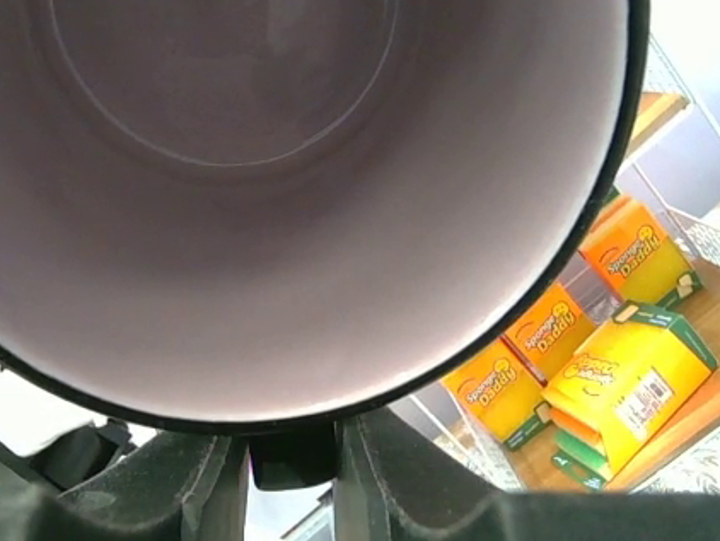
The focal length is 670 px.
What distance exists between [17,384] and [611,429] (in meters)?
0.478

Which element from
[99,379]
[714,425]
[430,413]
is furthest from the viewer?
[430,413]

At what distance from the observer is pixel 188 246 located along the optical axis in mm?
117

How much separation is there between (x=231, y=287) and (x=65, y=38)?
0.175 ft

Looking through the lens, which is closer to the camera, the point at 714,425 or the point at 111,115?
the point at 111,115

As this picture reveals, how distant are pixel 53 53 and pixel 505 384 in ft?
2.059

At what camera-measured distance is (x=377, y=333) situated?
102mm

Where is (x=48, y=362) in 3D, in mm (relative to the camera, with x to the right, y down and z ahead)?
(-40, 12, 82)

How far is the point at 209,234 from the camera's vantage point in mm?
120

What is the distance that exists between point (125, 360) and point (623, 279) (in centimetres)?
67.1

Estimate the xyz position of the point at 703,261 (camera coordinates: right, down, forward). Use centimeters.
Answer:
(36.2, -0.9, 74.1)

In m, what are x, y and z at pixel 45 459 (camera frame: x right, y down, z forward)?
(-0.246, 0.148, 0.499)

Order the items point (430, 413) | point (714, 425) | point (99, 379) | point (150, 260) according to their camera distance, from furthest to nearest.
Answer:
point (430, 413)
point (714, 425)
point (150, 260)
point (99, 379)

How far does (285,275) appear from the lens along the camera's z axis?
11.6cm

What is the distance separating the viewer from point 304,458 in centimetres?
11.5

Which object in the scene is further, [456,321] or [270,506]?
[270,506]

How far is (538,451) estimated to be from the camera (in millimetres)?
689

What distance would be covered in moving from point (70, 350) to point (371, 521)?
0.045m

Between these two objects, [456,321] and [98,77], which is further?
[98,77]

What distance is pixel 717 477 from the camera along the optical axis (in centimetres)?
55.8

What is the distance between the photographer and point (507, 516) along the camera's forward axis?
0.037 metres

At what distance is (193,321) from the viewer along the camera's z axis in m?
0.104

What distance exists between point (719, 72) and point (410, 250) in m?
0.842
